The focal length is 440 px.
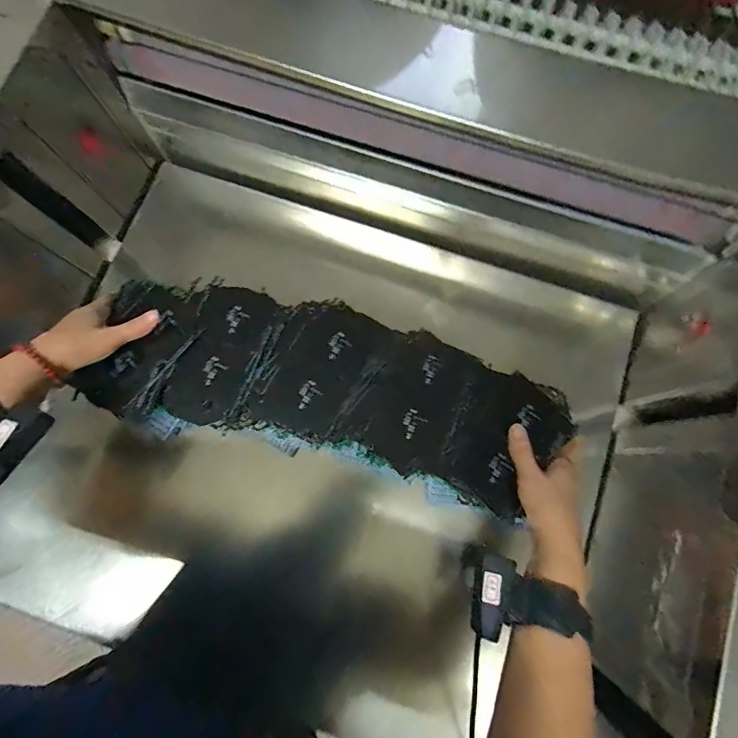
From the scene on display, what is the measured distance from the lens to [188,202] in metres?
0.69

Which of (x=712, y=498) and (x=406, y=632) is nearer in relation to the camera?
(x=712, y=498)

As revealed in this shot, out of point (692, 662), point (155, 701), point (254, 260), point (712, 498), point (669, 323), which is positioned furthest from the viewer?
point (254, 260)

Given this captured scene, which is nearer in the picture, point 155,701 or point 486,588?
point 486,588

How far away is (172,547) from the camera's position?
673 millimetres

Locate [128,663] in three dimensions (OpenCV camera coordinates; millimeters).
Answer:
(-331, 406, 605)

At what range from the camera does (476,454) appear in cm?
46.0

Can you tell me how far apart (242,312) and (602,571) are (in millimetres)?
511

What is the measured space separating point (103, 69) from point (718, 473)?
2.514 ft

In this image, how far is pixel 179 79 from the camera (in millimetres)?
498

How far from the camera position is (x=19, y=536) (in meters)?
0.54

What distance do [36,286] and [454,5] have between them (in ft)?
1.90

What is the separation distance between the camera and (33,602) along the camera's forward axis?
0.51 metres

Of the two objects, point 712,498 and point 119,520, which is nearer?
point 712,498

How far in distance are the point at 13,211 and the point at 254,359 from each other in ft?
0.91

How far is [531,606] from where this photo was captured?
1.252 feet

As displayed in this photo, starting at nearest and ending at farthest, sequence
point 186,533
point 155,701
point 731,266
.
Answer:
1. point 731,266
2. point 155,701
3. point 186,533

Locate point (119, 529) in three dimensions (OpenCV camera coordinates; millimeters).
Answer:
(-364, 234, 641)

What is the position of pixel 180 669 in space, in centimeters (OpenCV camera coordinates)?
(-26.0, 41.3, 60.4)

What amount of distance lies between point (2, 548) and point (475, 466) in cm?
56.5

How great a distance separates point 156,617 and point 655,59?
957 mm

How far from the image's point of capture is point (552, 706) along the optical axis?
33.8 cm

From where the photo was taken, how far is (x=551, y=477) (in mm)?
432
